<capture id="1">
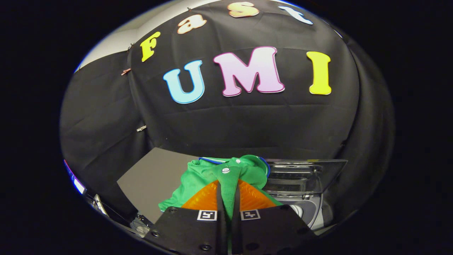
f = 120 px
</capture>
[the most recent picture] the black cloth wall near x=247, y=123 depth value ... 74 centimetres
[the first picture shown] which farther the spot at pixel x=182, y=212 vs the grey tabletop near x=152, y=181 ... the grey tabletop near x=152, y=181
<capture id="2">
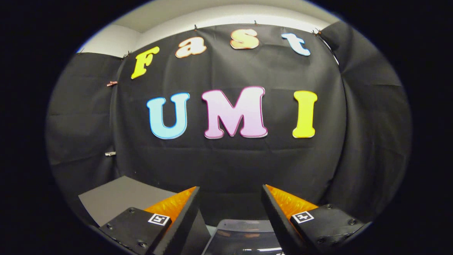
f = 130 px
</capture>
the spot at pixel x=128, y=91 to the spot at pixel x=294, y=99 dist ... 120 centimetres
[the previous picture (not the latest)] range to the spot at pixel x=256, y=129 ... 74 centimetres
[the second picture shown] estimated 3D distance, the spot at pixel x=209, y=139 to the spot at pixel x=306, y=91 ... 68 centimetres
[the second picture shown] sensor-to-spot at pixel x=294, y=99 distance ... 65 centimetres
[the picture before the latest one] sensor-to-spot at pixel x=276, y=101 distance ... 61 centimetres
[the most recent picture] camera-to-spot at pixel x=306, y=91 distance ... 63 centimetres
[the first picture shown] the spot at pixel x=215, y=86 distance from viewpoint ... 65 centimetres
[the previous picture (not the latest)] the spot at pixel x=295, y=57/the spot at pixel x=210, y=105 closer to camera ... the spot at pixel x=295, y=57
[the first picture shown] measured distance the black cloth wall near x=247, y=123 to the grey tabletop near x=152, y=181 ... 64 centimetres
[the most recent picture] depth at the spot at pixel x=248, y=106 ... 68 centimetres
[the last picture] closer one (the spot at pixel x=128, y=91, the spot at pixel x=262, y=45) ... the spot at pixel x=262, y=45
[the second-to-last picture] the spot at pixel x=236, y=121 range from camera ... 75 centimetres
